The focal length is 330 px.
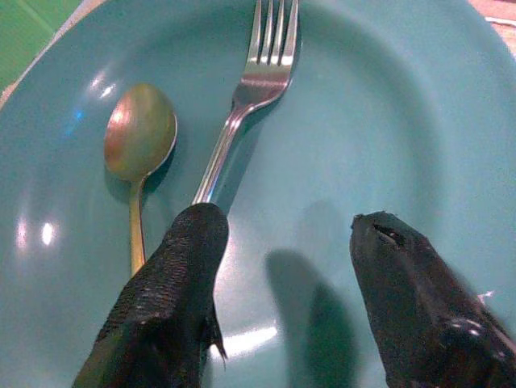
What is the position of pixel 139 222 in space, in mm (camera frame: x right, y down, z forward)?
(-52, 12, 137)

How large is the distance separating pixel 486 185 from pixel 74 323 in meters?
0.155

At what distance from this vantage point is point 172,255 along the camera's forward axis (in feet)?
0.240

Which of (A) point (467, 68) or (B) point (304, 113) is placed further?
(B) point (304, 113)

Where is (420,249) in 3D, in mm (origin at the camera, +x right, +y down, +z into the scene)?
(36, 12, 74)

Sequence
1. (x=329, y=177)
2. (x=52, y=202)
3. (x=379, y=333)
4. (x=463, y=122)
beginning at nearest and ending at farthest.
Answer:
(x=379, y=333), (x=463, y=122), (x=329, y=177), (x=52, y=202)

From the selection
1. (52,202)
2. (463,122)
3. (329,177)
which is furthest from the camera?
(52,202)

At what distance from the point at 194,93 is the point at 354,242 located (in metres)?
0.106

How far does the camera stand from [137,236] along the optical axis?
135 millimetres

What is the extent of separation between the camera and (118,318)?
61 millimetres

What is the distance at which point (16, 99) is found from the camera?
0.518ft

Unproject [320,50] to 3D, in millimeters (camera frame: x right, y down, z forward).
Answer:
(25, -60, 137)

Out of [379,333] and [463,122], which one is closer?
[379,333]

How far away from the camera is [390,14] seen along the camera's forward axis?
0.121 metres

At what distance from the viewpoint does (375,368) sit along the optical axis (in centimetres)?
9.3

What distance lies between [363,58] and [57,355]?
0.164 meters

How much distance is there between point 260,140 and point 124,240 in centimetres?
7.3

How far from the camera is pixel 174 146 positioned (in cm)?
15.0

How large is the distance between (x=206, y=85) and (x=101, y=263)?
0.094m

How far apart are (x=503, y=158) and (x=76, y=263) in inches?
6.42

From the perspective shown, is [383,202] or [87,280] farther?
[87,280]

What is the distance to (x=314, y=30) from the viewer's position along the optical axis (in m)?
0.137

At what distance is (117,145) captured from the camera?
15.0cm
